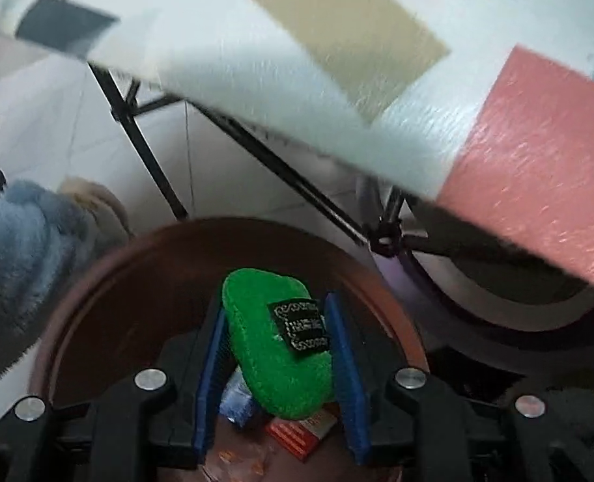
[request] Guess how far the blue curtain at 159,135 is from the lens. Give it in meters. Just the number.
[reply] blue curtain not visible
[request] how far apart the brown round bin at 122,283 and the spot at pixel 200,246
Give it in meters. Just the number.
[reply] 0.065
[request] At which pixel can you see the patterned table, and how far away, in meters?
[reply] 343,36, 0.118 metres
